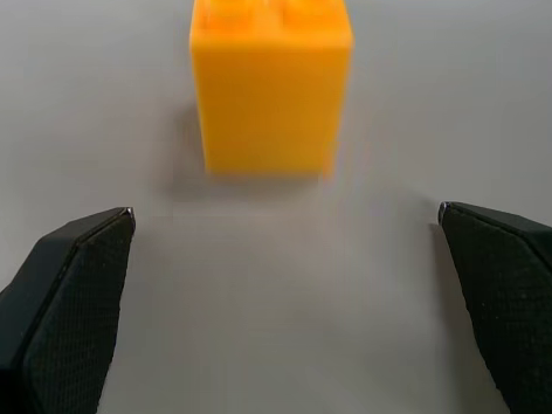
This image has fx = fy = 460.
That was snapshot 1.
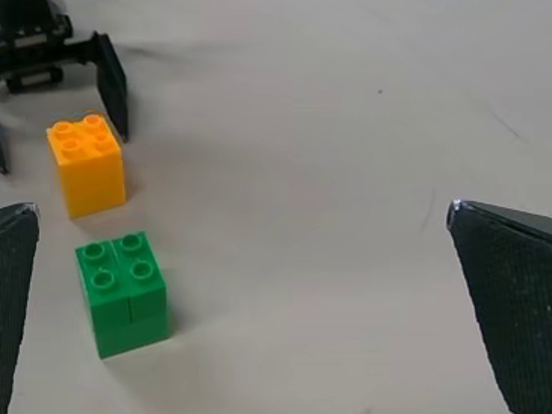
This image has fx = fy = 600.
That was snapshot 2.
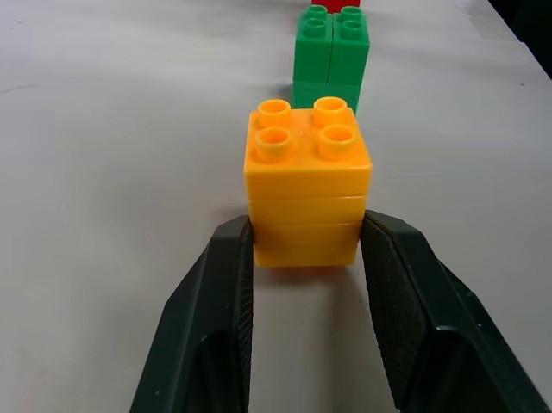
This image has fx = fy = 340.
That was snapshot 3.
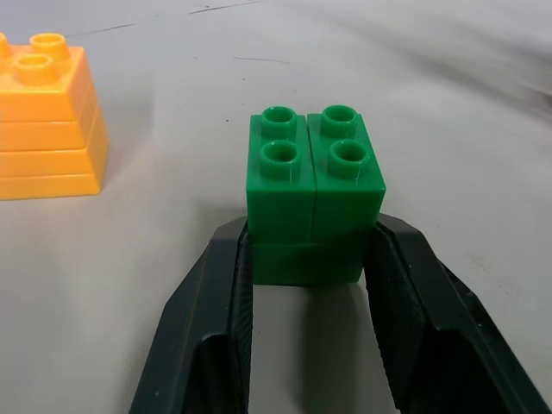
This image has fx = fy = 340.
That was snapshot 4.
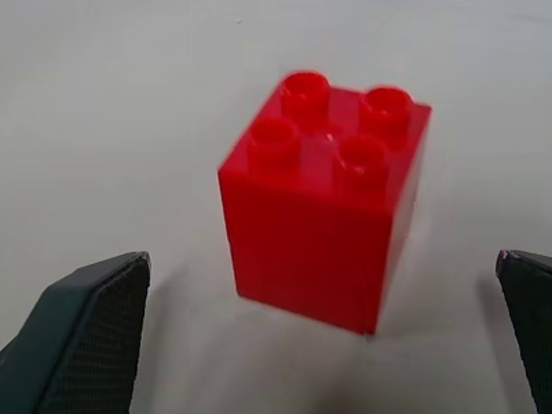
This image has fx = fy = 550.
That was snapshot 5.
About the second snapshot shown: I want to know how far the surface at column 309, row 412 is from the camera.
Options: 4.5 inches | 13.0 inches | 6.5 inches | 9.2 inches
9.2 inches
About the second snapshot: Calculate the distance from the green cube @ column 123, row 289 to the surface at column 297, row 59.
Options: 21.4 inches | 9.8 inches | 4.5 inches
9.8 inches
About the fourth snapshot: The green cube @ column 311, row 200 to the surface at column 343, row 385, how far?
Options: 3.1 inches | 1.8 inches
1.8 inches
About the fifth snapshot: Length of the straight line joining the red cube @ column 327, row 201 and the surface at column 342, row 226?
0.2 inches
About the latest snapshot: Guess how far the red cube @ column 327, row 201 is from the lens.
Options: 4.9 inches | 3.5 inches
3.5 inches
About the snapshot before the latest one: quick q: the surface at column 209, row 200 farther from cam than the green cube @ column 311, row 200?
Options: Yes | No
Yes
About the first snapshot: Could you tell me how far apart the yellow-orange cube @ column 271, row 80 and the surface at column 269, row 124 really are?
0.4 inches
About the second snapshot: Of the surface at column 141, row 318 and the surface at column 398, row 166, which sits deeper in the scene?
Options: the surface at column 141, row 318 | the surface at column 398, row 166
the surface at column 398, row 166
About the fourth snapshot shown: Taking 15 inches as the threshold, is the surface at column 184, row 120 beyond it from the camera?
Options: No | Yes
No
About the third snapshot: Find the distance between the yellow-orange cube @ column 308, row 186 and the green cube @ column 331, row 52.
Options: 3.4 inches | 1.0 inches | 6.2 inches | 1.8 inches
3.4 inches
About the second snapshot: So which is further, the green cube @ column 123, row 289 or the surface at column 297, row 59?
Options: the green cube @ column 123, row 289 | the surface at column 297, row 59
the surface at column 297, row 59
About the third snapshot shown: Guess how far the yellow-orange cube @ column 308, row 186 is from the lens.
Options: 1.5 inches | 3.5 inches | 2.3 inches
3.5 inches
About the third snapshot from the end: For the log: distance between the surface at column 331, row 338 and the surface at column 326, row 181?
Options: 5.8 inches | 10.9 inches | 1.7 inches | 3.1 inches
1.7 inches
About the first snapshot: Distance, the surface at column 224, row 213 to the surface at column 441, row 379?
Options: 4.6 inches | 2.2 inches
2.2 inches
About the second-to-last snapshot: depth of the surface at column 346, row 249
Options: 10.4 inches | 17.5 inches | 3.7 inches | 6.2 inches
3.7 inches
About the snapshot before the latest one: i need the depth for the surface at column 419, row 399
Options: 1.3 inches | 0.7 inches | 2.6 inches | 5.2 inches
2.6 inches
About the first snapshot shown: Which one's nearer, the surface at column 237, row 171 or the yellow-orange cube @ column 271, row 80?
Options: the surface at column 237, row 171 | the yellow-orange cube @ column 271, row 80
the yellow-orange cube @ column 271, row 80
